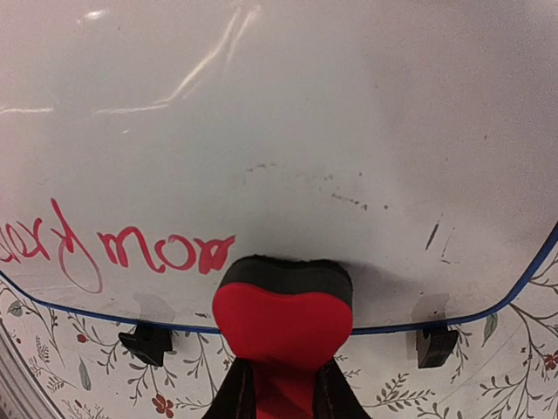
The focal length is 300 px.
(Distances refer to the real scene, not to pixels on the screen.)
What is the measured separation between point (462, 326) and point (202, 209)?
150mm

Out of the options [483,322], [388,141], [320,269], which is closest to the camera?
[388,141]

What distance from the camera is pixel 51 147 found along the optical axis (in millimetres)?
69

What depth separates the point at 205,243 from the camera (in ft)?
0.291

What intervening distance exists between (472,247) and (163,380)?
18.5cm

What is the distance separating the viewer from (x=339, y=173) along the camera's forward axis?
6.8 cm

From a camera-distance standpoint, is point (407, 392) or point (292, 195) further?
point (407, 392)

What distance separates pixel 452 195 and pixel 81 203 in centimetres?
11.0

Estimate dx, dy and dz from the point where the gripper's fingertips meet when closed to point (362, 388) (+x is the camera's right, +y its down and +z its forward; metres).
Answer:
(0.045, 0.049, 0.048)

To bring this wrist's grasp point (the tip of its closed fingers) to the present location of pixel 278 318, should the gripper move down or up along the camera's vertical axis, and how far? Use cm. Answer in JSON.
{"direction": "up", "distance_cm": 2.4}

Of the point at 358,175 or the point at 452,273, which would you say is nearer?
the point at 358,175

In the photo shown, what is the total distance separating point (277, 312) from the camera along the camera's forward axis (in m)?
0.074

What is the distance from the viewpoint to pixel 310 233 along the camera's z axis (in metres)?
0.082

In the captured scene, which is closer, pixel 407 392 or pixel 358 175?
pixel 358 175

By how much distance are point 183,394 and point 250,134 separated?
17.2 centimetres

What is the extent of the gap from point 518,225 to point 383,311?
0.060m

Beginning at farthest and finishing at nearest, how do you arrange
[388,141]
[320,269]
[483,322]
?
[483,322] > [320,269] > [388,141]

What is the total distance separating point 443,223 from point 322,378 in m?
0.056

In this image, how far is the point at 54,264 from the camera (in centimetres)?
11.0

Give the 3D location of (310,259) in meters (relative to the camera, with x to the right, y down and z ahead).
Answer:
(0.009, 0.015, 0.088)

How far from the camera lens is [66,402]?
172mm

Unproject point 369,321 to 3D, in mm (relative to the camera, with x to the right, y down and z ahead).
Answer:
(37, 47, 113)

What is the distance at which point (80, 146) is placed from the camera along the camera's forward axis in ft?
0.225

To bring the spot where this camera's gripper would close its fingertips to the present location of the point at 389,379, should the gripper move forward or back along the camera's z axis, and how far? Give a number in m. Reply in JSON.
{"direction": "forward", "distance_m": 0.046}

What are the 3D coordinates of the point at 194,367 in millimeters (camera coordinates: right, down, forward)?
(-51, 95, 157)

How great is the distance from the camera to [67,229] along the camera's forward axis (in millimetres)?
90

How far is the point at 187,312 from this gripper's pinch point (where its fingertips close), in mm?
51
